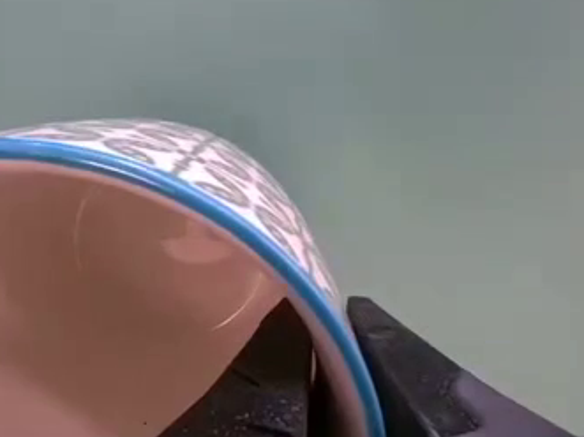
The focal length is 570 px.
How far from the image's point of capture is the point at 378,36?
16.8cm

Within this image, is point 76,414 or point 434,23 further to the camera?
point 434,23

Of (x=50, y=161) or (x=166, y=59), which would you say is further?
(x=166, y=59)

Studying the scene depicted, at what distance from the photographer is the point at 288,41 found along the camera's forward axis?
0.557 ft

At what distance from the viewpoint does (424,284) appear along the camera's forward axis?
0.616 ft

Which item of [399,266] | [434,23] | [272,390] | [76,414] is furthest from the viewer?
[399,266]

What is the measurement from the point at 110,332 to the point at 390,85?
0.343ft

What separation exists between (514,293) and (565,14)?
8.5 centimetres

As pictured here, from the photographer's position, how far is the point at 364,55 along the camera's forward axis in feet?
0.556

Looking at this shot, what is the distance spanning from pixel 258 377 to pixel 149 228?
0.081 metres

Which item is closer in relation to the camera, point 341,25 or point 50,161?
point 50,161

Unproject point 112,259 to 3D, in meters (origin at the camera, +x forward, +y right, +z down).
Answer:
(0.144, -0.045, 0.010)

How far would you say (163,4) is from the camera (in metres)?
0.170

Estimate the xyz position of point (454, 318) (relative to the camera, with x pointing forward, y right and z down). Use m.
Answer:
(0.190, 0.054, 0.033)

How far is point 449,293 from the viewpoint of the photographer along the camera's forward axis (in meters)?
0.188

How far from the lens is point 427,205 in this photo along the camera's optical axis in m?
0.181

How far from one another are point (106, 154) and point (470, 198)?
13.3 cm

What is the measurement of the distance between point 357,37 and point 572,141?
0.071 m

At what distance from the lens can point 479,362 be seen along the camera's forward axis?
0.194 metres

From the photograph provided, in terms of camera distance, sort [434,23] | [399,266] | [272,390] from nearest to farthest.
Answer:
[272,390] → [434,23] → [399,266]

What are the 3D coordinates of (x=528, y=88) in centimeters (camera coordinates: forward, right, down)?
(16.8, 6.9, -3.8)

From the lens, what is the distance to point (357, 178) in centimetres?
18.0
